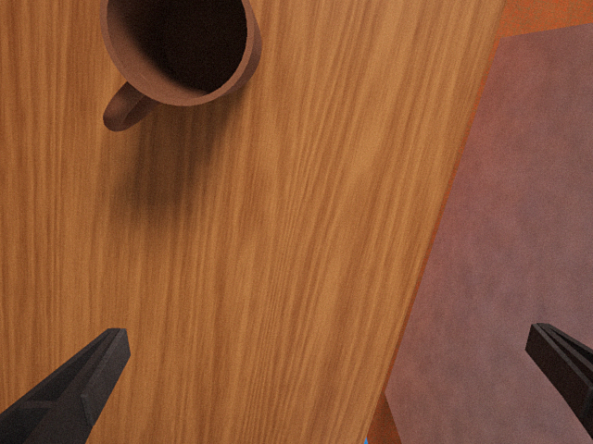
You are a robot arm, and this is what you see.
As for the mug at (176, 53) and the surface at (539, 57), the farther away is the surface at (539, 57).
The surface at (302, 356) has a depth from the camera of 361 mm.
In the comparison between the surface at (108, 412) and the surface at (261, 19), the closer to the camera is the surface at (261, 19).
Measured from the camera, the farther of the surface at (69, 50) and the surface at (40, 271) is the surface at (40, 271).
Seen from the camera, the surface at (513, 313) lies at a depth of 697 mm.
